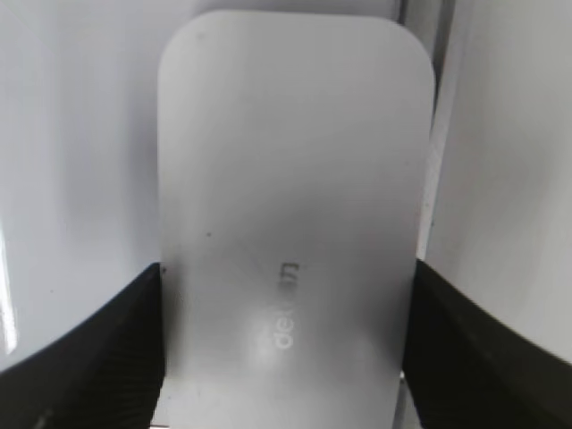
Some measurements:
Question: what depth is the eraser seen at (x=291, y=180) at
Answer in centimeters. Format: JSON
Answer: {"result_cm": 9.7}

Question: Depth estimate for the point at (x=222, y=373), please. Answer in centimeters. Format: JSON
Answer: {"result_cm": 10.6}

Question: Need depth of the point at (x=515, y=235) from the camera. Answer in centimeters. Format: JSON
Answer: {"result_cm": 14.4}

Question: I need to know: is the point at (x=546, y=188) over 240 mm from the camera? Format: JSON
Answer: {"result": false}

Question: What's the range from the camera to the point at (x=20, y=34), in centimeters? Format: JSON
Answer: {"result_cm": 12.7}

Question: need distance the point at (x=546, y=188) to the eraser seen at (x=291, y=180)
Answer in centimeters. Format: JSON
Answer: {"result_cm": 9.1}

